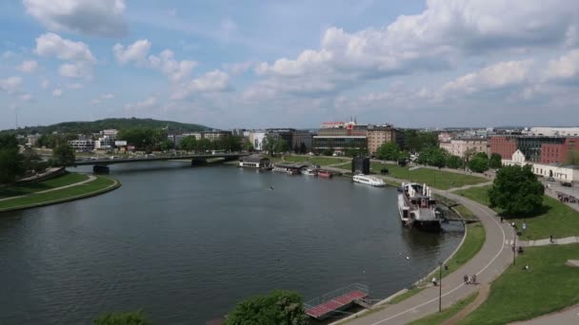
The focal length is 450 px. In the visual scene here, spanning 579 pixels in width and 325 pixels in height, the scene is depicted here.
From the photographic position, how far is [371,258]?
1658 inches

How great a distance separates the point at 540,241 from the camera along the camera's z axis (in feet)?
140

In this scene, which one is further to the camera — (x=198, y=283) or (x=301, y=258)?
(x=301, y=258)

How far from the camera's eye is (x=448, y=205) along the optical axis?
66.6 meters

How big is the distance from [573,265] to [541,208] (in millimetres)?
23390

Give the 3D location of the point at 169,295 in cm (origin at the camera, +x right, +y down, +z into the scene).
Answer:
(-874, 971, 3303)

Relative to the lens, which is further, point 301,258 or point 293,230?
point 293,230

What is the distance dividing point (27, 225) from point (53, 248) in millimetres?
14397

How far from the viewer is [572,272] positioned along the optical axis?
3139 centimetres

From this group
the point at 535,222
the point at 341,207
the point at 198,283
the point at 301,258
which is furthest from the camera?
the point at 341,207

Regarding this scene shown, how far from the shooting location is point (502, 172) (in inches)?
2158

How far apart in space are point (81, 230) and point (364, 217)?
36.1 m

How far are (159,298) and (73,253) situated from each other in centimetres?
1649

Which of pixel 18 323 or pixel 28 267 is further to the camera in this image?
pixel 28 267

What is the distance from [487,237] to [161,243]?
1313 inches

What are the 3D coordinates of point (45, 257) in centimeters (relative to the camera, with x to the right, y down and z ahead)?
(-2301, 893, 4256)

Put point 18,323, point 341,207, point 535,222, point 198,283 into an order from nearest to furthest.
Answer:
point 18,323 < point 198,283 < point 535,222 < point 341,207

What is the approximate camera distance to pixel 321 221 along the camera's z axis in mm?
58656

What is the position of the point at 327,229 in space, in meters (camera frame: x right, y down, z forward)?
(4.51, 8.05, 54.19)

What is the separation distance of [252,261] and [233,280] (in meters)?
5.11

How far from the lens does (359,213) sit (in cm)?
6519

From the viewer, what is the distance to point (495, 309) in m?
26.0

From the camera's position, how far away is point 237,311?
22.0 m
